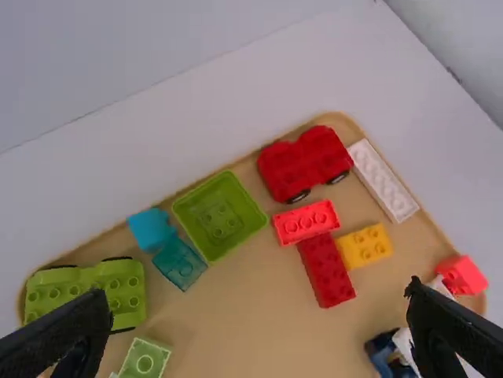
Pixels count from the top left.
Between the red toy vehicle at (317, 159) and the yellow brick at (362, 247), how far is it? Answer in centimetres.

It comes to 9.9 centimetres.

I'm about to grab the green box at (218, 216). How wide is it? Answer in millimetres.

Best guess: 64 millimetres.

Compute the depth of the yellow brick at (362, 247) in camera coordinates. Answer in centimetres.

Close to 29.9 centimetres.

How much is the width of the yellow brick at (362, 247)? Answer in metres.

The yellow brick at (362, 247): about 0.032 metres.

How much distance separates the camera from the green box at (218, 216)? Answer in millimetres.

Around 295 millimetres.

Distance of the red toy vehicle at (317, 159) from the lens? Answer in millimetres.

Roughly 318 millimetres from the viewpoint.

